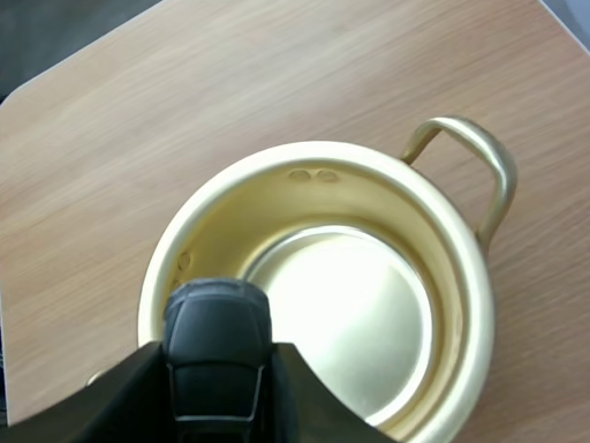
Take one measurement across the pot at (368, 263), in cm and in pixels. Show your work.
True size ~ 15.1 cm
Edge pixels: (197, 191), (494, 305)
Size in pixels = sqrt((494 - 197)**2 + (305 - 191)**2) = 318 px
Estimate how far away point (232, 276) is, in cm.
28.0
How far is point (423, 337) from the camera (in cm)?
24.3
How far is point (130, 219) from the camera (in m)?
0.34
